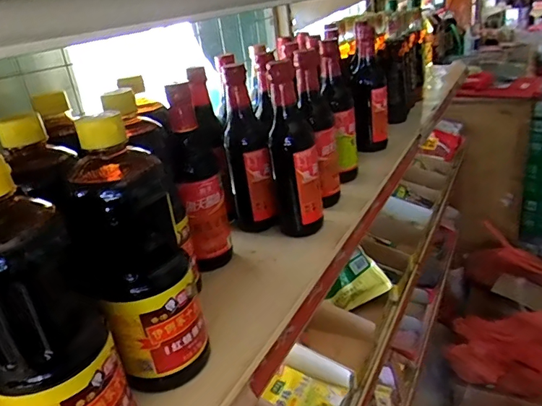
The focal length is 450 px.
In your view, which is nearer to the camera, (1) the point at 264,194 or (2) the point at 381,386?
(1) the point at 264,194

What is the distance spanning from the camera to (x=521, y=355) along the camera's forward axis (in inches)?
50.99

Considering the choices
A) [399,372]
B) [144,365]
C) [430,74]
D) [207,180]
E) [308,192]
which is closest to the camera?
[144,365]

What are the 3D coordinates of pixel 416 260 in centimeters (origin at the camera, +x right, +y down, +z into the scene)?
(34.8, 13.7, 108.1)

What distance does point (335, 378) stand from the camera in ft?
2.57

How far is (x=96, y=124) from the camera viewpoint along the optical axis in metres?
0.34

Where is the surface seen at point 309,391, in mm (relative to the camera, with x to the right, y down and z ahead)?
(65, 318, 762)

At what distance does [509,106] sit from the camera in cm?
141.2

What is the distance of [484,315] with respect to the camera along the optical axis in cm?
156.0

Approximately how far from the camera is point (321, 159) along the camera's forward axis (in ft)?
2.22

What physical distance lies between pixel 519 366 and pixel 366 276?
2.248 ft

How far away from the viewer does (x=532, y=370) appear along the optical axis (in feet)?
4.30

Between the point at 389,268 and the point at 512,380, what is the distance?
1.989 ft

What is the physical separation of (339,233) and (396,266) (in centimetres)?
48.2

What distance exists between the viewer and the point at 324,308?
2.908ft

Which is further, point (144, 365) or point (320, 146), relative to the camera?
point (320, 146)

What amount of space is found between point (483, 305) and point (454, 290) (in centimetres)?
11.3

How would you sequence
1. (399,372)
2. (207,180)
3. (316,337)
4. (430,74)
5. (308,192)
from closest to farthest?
(207,180)
(308,192)
(316,337)
(399,372)
(430,74)

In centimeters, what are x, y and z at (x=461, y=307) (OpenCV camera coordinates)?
(68.6, 37.6, 163.1)

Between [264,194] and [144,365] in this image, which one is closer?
[144,365]

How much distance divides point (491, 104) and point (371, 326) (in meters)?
0.93

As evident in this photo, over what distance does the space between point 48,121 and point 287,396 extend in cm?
56.2

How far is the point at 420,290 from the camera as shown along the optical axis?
55.14 inches
